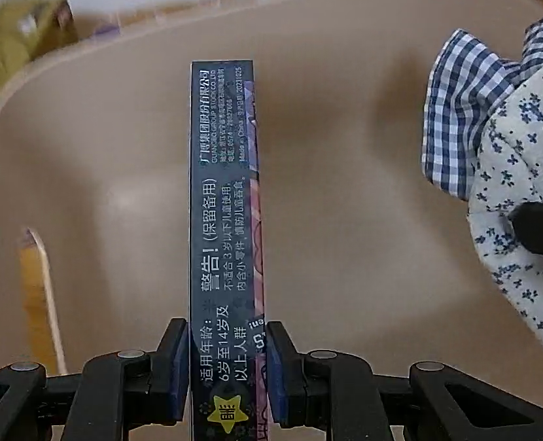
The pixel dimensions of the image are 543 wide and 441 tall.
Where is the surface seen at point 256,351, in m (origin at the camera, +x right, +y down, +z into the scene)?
(-0.004, 0.034, 0.123)

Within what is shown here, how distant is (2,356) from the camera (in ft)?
0.556

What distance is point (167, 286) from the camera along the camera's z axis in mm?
266

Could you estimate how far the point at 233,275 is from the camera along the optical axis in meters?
0.128

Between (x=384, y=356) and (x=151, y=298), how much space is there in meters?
0.133

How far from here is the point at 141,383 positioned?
0.324ft

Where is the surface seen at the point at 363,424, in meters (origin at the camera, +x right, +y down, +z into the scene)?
(0.016, 0.034, 0.076)

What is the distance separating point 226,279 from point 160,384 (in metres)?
0.037

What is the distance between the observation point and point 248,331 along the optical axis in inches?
4.89

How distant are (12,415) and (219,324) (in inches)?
2.45

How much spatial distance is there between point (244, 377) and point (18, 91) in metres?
0.169

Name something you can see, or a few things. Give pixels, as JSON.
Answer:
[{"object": "long dark printed box", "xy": [224, 194]}, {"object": "beige bin", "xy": [13, 128]}]

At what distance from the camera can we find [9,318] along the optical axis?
0.186 m

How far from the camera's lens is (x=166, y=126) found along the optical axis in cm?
26.0

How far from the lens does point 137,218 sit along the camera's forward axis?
0.281 m
